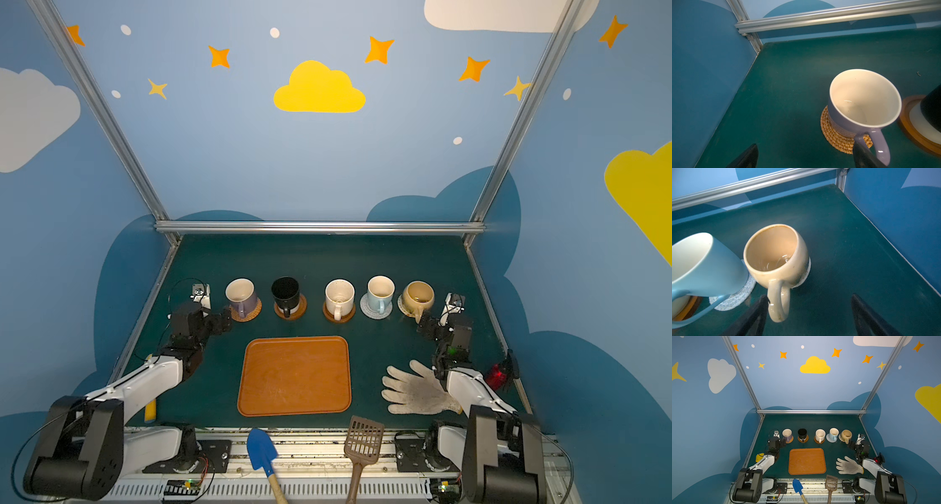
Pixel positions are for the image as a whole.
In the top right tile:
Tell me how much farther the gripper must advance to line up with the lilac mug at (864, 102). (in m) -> 0.085 meters
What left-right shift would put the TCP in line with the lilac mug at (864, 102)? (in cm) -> right 11.1 centimeters
